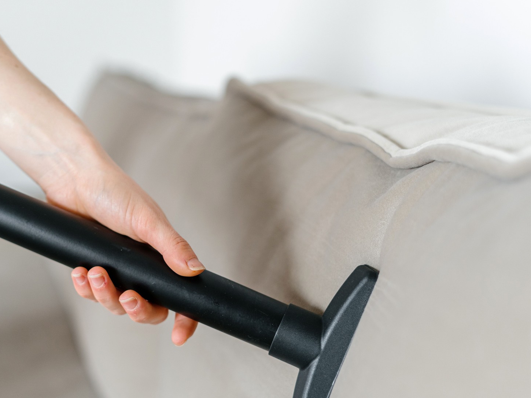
Depth of the spot at pixel (95, 244) minus depth of the spot at pixel (496, 277)? Give it in meters.
Answer:
about 0.143 m
Give me the depth of the spot at pixel (513, 177). Give it in meters.
Answer:
about 0.377 m
Straight-line distance, the spot at pixel (121, 267) to the black plastic connector joint @ (298, 337)? Give it in meters.
Answer:
about 0.136 m
Please tell me the depth of the black plastic connector joint as seen from the camera. Give it in meters.
Answer:
about 0.470 m
How far is the spot at pixel (121, 267) from where the picture was taken? Give it in meters.
Answer:
about 0.497 m
